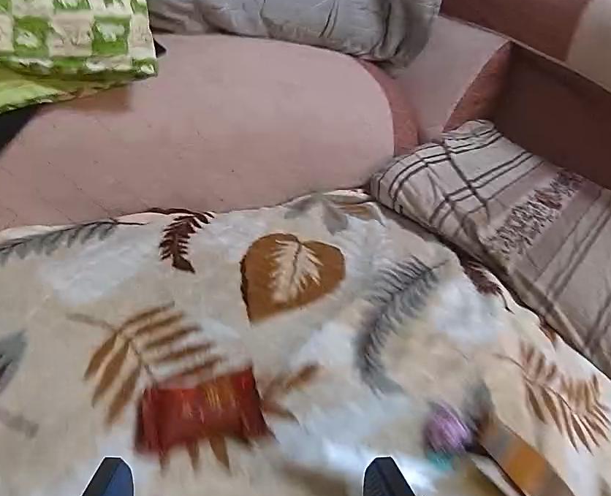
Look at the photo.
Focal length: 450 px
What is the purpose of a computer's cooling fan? A cooling fan moves air through the computer to carry heat away from its components.
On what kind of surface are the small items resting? They are resting on a cream blanket with a leaf pattern.
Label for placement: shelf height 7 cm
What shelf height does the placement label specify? The label specifies a shelf height of 7 cm.
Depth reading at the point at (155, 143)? 47.3cm
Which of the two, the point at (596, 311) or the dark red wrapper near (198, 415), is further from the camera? The point at (596, 311)
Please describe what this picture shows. The picture shows a red packet and a few other small items lying on a leaf-patterned blanket spread over a pinkish sofa, with cushions nearby and two dark gripper tips at the bottom edge.
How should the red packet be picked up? It should be grasped gently across its middle so that the wrapper and its contents are not crushed.
